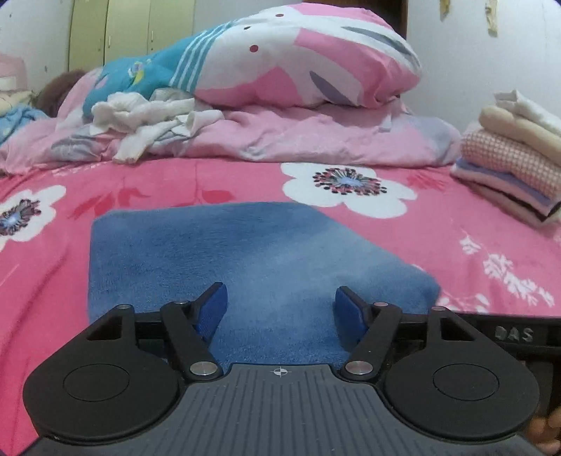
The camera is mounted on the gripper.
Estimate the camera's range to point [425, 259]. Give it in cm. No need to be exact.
26 centimetres

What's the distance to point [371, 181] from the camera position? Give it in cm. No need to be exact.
46 centimetres

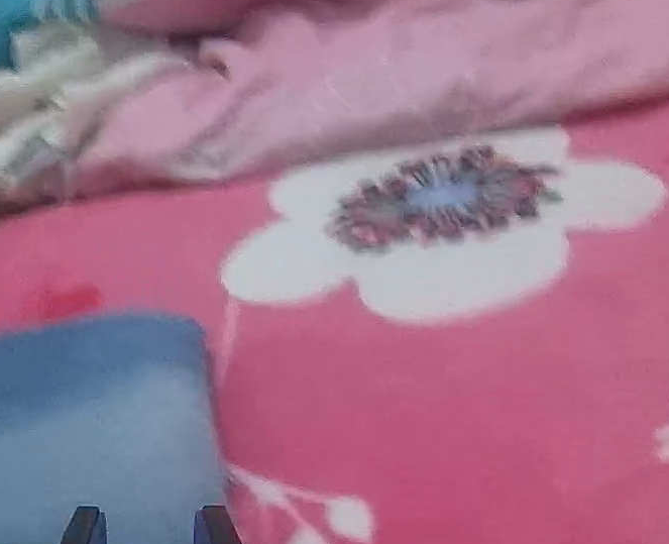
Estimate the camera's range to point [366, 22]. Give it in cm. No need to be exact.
57 centimetres

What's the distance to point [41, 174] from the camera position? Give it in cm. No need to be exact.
61 centimetres

